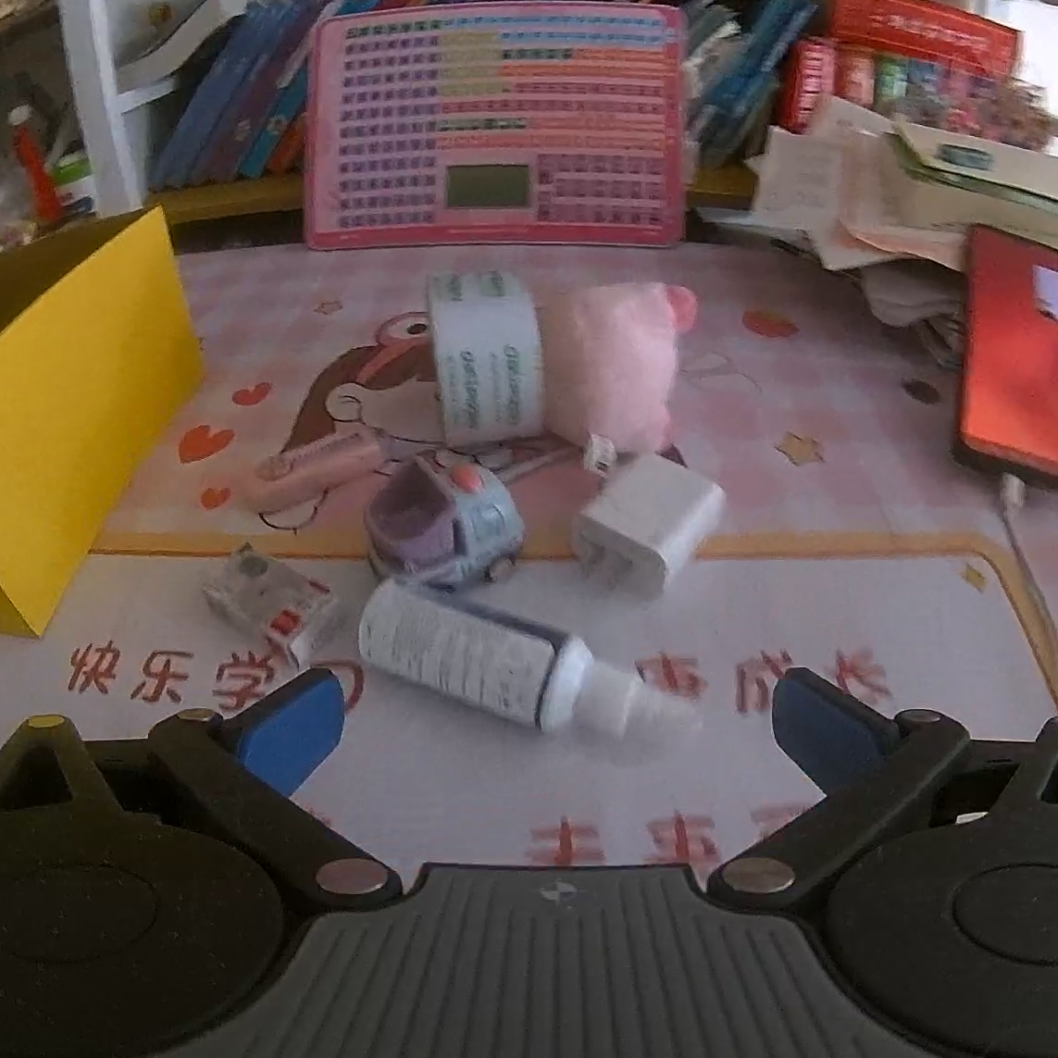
d(the yellow cardboard box at (3, 397), the white charger block at (656, 510)): 10.9in.
the red phone at (1016, 402)–the pink plush toy at (610, 343) distance: 9.0in.
distant one of the white charger block at (656, 510), the red phone at (1016, 402): The red phone.
